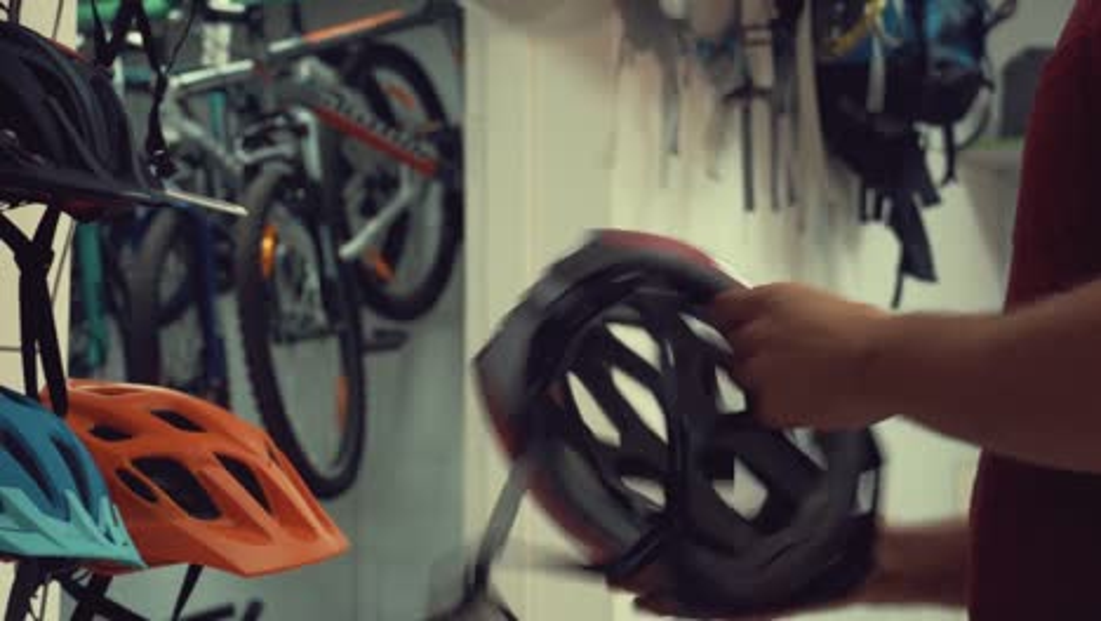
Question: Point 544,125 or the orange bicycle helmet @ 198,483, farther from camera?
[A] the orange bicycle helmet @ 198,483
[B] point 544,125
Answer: [B] point 544,125

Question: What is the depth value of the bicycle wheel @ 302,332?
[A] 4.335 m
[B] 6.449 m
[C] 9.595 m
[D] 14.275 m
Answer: [A] 4.335 m

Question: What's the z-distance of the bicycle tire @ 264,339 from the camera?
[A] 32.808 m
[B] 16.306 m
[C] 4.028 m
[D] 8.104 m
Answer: [C] 4.028 m

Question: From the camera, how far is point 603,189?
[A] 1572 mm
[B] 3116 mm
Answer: [B] 3116 mm

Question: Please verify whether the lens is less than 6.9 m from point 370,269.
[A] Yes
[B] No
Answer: [A] Yes

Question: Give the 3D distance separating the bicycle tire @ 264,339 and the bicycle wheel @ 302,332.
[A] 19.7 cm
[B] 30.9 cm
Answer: [B] 30.9 cm

